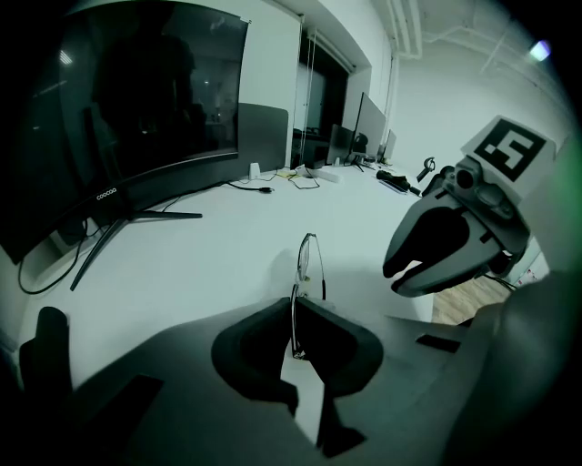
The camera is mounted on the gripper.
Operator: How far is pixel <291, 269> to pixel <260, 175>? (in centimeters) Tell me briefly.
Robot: roughly 42.8 cm
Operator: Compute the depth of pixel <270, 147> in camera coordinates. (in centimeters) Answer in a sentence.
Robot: That's 47.3 cm.
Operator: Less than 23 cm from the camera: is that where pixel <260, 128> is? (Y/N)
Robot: N
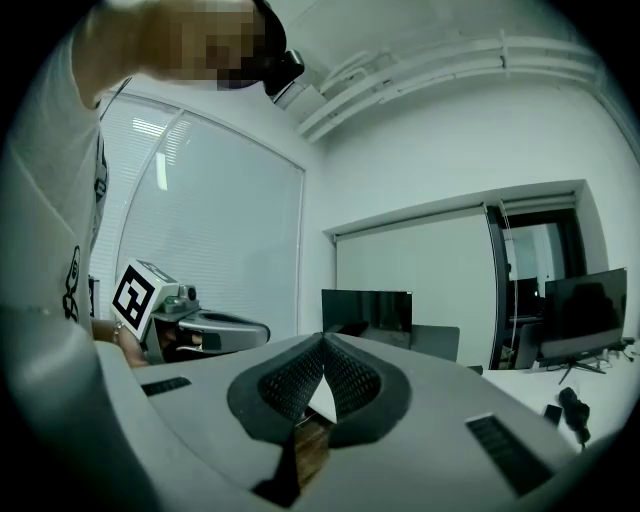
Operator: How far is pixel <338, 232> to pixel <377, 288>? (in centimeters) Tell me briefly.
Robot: roughly 67.7 cm
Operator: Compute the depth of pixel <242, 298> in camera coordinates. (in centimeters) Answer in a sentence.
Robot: That's 96.4 cm.
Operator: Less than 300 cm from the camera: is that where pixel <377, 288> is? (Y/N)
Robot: Y
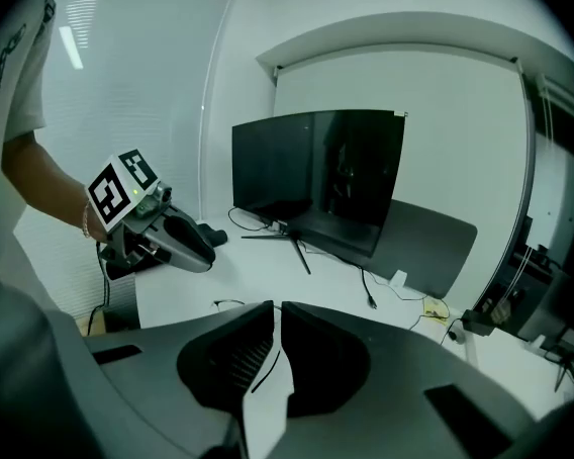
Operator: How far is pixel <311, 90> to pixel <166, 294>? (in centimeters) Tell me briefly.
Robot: roughly 108.9 cm
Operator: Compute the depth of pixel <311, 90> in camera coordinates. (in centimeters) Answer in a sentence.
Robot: That's 66.1 cm.
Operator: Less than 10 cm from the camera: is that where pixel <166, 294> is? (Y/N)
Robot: N
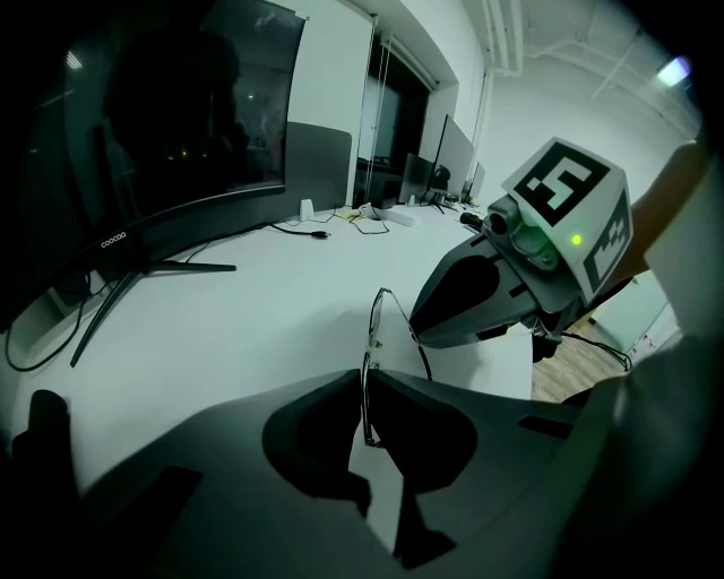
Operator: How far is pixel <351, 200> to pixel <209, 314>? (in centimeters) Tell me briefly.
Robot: roughly 86.3 cm
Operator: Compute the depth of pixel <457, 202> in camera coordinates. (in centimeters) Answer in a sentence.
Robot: That's 141.4 cm.
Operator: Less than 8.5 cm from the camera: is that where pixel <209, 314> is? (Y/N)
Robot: N
